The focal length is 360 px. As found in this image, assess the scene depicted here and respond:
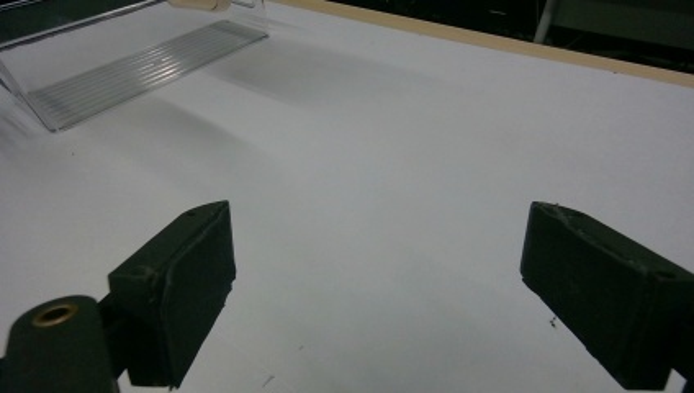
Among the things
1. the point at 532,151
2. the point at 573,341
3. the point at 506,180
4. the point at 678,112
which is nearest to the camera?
the point at 573,341

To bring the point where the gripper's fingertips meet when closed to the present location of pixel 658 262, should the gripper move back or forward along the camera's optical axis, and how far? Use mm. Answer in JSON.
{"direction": "back", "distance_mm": 47}

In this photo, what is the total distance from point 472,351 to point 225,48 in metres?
0.393

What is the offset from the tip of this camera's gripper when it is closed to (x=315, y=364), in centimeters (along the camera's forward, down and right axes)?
(4.7, 6.7, -2.3)

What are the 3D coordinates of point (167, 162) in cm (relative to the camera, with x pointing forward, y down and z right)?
(26.4, -2.5, -13.3)

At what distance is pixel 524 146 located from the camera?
0.262 m

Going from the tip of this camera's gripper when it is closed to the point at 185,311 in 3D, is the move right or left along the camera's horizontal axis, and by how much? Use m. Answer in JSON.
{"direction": "left", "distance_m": 0.041}

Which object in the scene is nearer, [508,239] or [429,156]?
[508,239]

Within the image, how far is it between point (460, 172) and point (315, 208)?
0.103 m

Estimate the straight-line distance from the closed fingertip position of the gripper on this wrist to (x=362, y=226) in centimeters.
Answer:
10.3

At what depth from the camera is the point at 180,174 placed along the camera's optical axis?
10.03 inches

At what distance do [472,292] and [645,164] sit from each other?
17.0 cm

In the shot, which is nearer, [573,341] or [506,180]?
[573,341]

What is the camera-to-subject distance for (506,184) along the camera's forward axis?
0.772 feet

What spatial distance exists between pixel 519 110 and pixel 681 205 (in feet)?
0.413

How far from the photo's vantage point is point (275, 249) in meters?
0.205

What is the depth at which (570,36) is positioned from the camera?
1511 mm

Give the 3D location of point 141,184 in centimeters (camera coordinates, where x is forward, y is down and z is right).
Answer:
(24.9, -0.9, -14.3)

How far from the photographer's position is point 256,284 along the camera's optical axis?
190 millimetres

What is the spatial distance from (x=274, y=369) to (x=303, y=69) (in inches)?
11.51

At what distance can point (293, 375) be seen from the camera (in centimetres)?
15.7

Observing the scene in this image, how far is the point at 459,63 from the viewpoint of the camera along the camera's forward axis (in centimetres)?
35.9

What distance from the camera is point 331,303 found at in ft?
0.591

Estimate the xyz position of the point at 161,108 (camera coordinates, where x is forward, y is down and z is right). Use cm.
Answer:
(31.8, -7.9, -16.6)

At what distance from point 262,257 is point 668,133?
30.7 cm

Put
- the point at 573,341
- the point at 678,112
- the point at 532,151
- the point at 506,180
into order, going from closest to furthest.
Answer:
the point at 573,341
the point at 506,180
the point at 532,151
the point at 678,112

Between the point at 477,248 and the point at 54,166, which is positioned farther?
the point at 54,166
